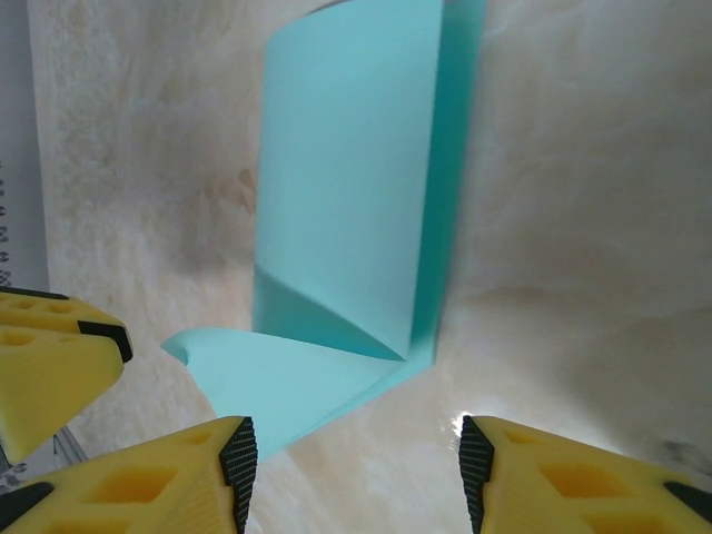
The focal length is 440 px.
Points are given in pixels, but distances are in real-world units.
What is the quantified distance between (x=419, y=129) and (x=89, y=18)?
0.362 meters

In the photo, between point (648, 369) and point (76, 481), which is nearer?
point (76, 481)

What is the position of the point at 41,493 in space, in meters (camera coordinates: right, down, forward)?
(-0.044, 0.031, 0.061)

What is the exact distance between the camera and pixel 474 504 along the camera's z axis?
0.277ft

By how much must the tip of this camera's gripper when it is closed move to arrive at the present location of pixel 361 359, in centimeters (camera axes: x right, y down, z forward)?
(0.1, -0.7, 4.9)

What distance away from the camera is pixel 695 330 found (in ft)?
0.276

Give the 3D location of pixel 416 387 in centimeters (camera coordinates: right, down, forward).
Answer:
(1.9, 3.6, 13.5)

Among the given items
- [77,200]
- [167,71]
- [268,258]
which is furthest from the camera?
[77,200]

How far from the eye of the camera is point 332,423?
0.547 feet

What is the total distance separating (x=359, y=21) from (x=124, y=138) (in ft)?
0.803

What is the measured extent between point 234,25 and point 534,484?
209 millimetres

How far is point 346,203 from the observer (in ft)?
0.464

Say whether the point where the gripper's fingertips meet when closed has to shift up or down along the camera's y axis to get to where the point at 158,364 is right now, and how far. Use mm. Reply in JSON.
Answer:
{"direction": "down", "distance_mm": 27}

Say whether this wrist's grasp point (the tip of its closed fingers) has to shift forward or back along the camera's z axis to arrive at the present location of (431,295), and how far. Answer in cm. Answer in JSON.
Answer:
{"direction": "forward", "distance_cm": 3.2}

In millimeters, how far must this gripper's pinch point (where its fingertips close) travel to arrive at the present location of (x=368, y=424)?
62

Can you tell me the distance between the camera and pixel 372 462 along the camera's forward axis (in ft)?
0.500

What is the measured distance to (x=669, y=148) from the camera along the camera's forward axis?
8.5 centimetres

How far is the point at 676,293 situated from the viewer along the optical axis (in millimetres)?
86

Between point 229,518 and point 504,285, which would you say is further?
point 504,285

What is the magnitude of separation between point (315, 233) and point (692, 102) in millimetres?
108

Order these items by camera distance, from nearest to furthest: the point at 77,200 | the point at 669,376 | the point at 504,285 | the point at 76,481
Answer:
the point at 76,481 → the point at 669,376 → the point at 504,285 → the point at 77,200

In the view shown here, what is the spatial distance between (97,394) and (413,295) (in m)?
0.110

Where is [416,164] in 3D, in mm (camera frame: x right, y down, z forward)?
(17, -30, 121)

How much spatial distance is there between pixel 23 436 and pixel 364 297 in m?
0.109

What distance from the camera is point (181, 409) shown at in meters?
0.273

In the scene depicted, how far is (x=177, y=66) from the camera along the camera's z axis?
0.783 ft

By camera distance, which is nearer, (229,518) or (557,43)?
(229,518)
